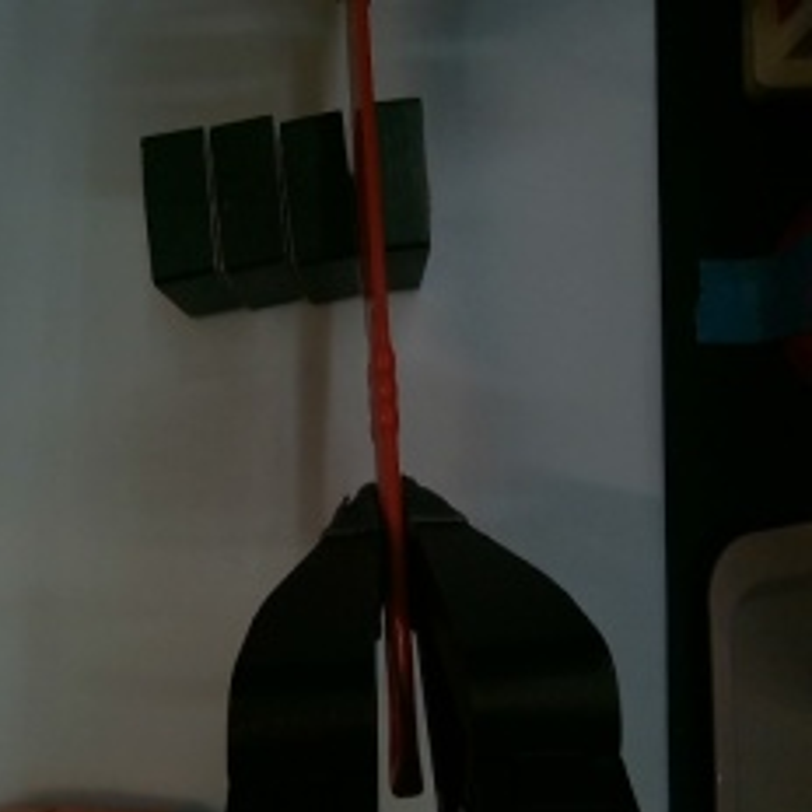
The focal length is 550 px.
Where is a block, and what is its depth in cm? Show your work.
Location: (183, 267)
Endpoints: (150, 230), (212, 218)
Size in the image = √((212 - 150)² + (230 - 218)²) = 63 px
Real size ≈ 1.9 cm
Depth = focal length · real size / size in the image = 550 · 1.9 / 63 = 16.6 cm
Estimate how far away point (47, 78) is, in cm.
21.5
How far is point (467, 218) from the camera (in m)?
0.208
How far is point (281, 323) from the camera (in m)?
0.208
